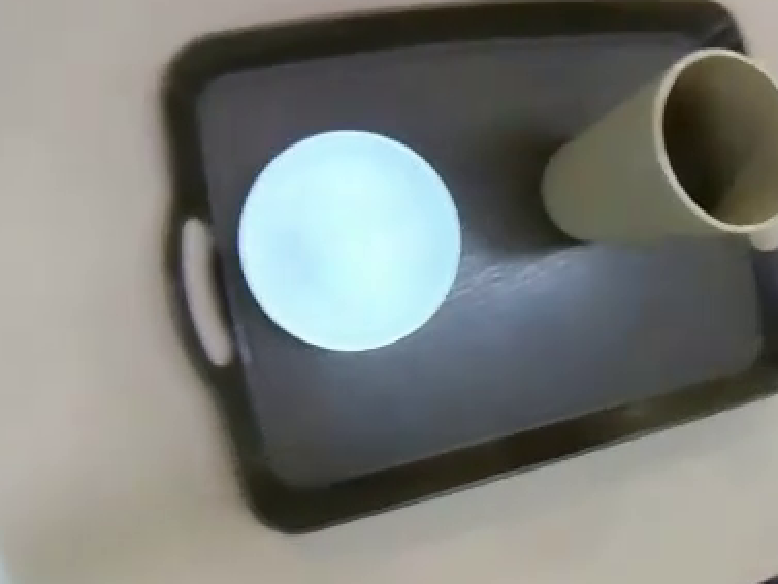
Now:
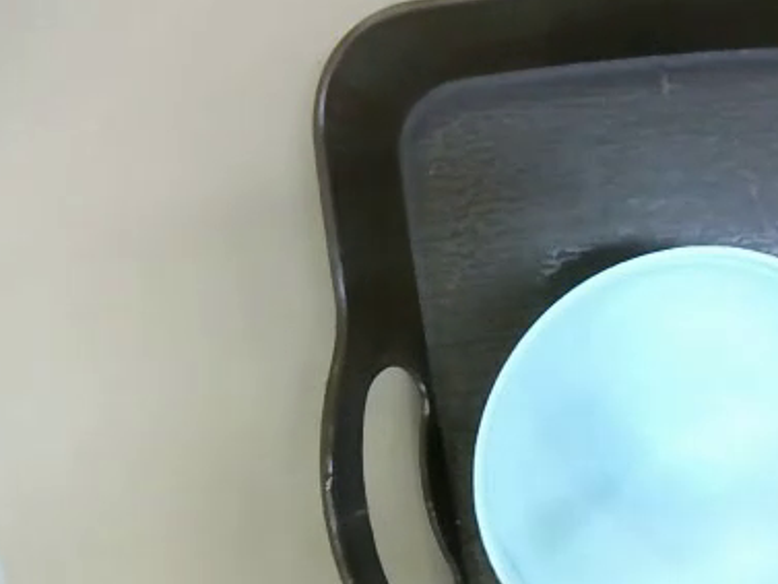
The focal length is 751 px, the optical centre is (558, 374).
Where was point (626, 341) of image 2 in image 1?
[314, 188]
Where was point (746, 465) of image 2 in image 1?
[381, 252]
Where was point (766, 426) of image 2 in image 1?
[389, 230]
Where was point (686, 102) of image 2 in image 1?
[347, 79]
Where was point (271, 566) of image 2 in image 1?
[124, 348]
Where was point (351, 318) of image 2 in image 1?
[179, 187]
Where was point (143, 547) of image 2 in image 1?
[45, 348]
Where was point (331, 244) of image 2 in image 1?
[169, 150]
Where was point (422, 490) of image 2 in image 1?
[212, 287]
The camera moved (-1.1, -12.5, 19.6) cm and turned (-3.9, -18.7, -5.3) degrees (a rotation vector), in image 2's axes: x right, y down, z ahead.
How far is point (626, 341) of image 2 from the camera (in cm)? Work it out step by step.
Same point in image 1: (314, 188)
Lens distortion: too large to triangulate
Depth ≈ 20.2 cm
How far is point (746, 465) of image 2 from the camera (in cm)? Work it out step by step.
Same point in image 1: (381, 252)
Lens distortion: small
With the camera's turn undone = (381, 252) rotated by (3.9, 18.7, 5.3) degrees = (643, 197)
Parallax in y = 197 - 465 = -268 px
Pixels from centre = 197 - 374 = -177 px
Depth = (focal length · move down - pixels from centre · move ahead) / parallax = (751 · (-12.5) - (-177) · 19.6) / (-268) = (-9387.5 - (-3469.2)) / (-268) = -5918.3 / (-268) = 22.1 cm
